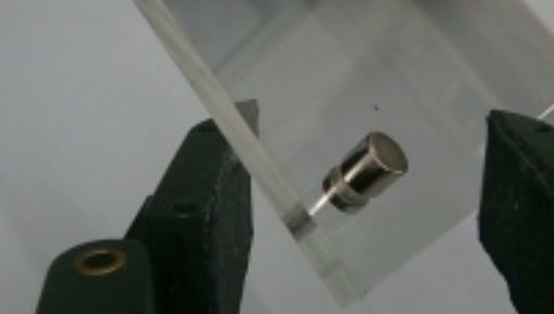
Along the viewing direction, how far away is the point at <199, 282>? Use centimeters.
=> The camera is 7.4cm from the point at <199, 282>.
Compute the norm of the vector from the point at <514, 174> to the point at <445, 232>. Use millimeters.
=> My estimate is 101mm.
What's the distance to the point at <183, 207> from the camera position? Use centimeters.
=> Its depth is about 7.5cm.
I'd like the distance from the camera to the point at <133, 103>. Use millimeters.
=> That's 168mm.
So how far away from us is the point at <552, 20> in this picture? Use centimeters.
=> 26.1cm.
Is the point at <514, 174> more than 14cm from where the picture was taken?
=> no
